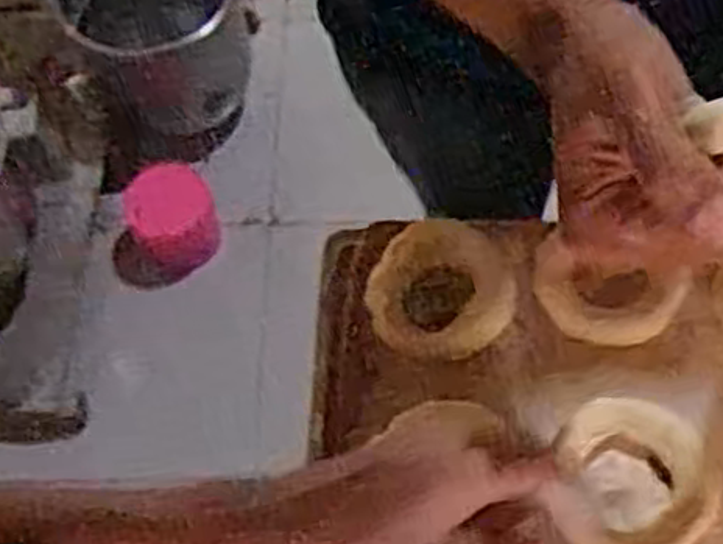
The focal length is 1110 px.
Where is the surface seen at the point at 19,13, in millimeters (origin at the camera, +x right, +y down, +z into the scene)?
(-517, -392, 1697)

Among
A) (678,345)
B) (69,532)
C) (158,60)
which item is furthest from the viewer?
(158,60)

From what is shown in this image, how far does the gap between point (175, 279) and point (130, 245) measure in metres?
0.08

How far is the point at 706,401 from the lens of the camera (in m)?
0.56

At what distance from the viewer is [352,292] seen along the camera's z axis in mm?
606

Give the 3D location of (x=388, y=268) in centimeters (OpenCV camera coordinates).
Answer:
(1.5, -0.2, 59.3)

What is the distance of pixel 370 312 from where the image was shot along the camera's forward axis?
59.8 centimetres

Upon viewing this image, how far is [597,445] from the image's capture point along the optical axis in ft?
1.81

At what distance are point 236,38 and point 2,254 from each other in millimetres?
441

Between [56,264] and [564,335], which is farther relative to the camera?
[56,264]

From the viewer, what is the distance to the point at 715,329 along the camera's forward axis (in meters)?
0.57

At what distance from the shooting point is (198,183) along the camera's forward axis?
1.65 metres

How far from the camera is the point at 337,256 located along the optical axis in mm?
628

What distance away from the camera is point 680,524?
1.718ft

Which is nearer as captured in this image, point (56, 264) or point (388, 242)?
point (388, 242)

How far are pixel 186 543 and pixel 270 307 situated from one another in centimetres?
119.6

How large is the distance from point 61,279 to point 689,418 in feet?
4.16

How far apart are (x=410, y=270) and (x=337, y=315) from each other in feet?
0.17

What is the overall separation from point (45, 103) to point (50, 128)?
0.04 m

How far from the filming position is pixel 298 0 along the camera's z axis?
80.21 inches

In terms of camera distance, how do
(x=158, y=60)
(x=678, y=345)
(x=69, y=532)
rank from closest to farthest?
(x=69, y=532), (x=678, y=345), (x=158, y=60)

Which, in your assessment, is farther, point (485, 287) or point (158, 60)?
point (158, 60)

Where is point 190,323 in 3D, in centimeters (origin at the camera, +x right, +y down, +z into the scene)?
(-25.1, 7.5, 165.4)
